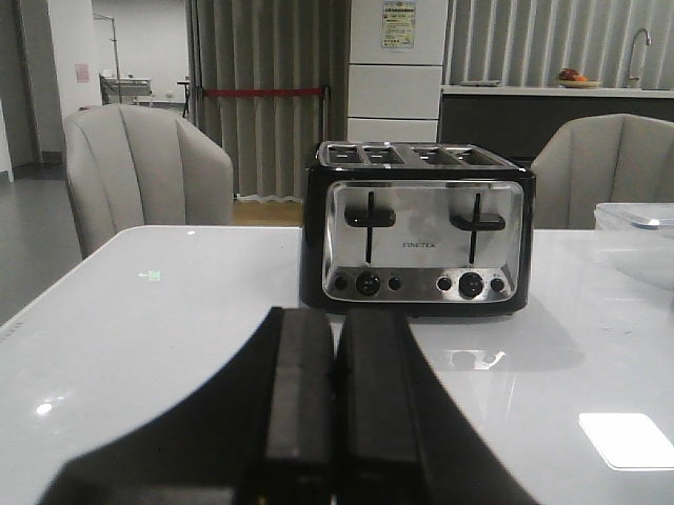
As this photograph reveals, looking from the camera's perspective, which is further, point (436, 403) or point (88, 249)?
point (88, 249)

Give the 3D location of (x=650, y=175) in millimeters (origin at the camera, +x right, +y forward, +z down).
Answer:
(951, 1586, -164)

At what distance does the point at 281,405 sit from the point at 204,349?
470 mm

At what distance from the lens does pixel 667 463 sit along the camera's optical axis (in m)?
0.38

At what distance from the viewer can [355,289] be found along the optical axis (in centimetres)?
57.4

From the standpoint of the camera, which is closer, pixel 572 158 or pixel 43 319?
pixel 43 319

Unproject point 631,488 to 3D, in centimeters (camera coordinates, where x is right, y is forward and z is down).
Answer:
(20.2, 35.7, 17.9)

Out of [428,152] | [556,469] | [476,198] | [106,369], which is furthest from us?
[428,152]

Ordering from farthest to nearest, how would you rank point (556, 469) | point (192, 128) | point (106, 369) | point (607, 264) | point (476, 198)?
point (192, 128), point (607, 264), point (476, 198), point (106, 369), point (556, 469)

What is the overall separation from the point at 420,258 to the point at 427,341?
90mm

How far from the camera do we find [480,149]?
0.72 m

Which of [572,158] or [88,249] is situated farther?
[572,158]

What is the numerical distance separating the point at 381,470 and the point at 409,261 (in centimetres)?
51.4

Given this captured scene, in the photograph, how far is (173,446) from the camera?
0.215 feet

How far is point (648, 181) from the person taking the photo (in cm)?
159.0

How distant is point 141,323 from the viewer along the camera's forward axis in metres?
0.58

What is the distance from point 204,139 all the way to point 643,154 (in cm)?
137.5

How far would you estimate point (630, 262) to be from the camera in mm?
749

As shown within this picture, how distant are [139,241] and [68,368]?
1.263ft

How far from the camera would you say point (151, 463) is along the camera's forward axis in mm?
62

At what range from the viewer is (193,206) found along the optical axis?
1677 mm

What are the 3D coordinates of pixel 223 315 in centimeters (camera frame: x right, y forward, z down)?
(-13.2, 60.0, 10.0)

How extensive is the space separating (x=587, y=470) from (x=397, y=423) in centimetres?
37.2
